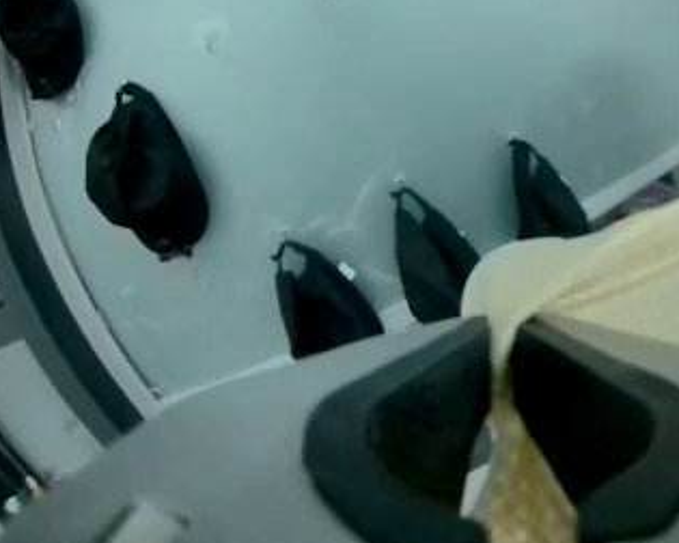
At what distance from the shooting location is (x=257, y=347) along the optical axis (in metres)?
0.61

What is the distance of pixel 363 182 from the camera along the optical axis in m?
0.49

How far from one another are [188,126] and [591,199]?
0.70m

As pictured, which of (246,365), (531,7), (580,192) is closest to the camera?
(531,7)

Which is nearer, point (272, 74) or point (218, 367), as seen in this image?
point (272, 74)

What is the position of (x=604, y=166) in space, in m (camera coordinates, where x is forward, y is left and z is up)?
(0.459, -0.493, 0.173)

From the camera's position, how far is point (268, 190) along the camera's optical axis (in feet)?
1.65

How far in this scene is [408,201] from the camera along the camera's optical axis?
1.573ft

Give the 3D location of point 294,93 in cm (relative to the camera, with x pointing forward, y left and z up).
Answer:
(44.7, 8.1, 24.4)

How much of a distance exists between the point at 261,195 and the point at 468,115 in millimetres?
341

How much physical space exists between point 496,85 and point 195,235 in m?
0.52

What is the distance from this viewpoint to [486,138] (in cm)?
45.3

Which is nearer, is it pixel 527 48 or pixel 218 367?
pixel 527 48

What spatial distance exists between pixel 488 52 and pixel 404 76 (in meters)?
0.15

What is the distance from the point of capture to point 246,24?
1.355 feet

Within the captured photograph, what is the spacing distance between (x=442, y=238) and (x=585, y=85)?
39.5cm

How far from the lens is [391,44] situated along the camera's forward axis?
0.41 meters

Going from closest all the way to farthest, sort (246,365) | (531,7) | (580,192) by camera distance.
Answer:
(531,7)
(580,192)
(246,365)

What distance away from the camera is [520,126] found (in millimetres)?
439

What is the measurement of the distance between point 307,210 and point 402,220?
14.3 cm

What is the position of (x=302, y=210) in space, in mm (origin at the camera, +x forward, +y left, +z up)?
(512, 57, 89)

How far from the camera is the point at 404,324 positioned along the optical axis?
1.894ft

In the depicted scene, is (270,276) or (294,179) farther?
(270,276)
